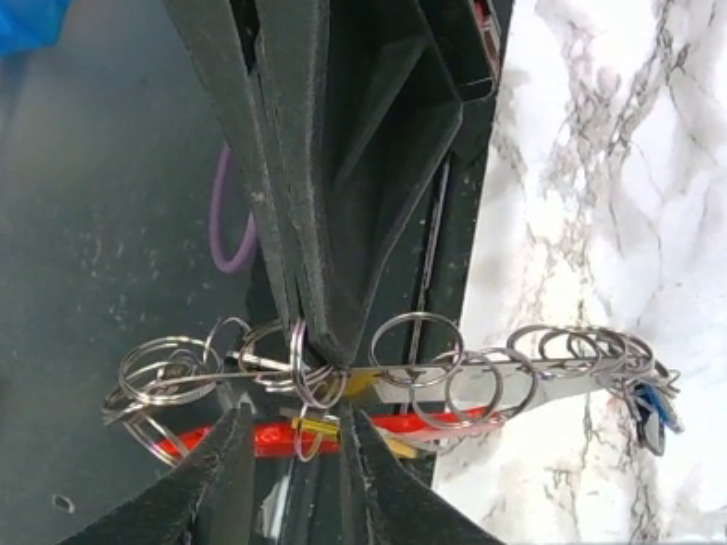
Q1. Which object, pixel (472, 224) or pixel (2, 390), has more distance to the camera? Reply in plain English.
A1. I think pixel (2, 390).

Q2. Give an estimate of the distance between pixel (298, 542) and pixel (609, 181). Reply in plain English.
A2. Looks like 275 mm.

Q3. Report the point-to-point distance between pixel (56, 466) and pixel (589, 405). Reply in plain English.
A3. I get 398 mm.

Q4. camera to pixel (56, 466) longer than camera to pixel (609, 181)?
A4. yes

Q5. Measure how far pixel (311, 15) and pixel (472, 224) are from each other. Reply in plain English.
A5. I'd say 308 mm.

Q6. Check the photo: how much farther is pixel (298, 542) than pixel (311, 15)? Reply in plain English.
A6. 283 mm.

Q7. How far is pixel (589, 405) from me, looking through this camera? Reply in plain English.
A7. Roughly 376 mm.

